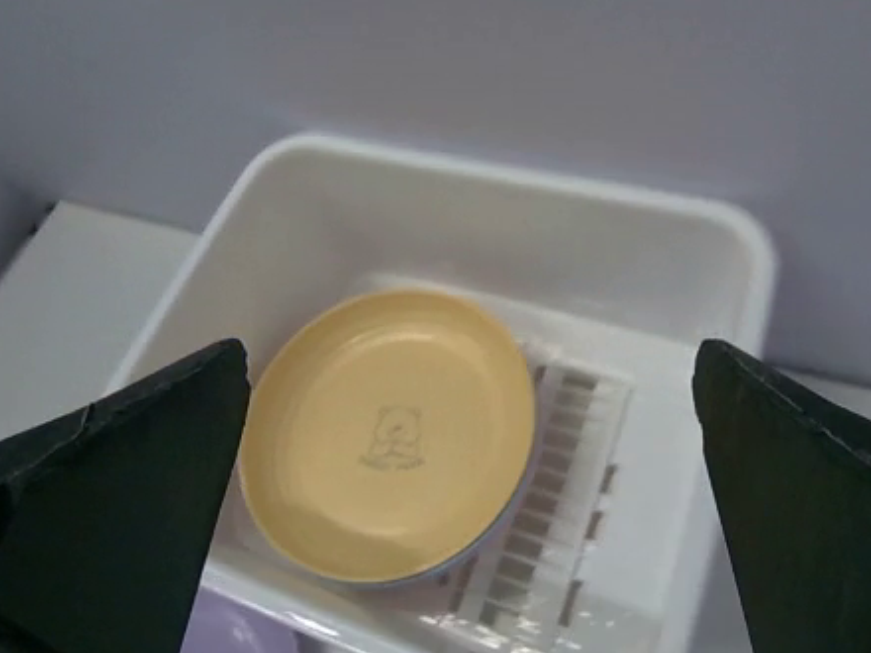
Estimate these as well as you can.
1. I want to know the distance between the gripper fingertips and the plastic bin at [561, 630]. [mm] No need to be exact.
About 382 mm.
2. Does the yellow-orange plate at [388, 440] lie left or right of the jaws?
Left.
3. What's the forward offset of the yellow-orange plate from the fingertips along the tool axis (mm)? No need to be exact.
About 156 mm.
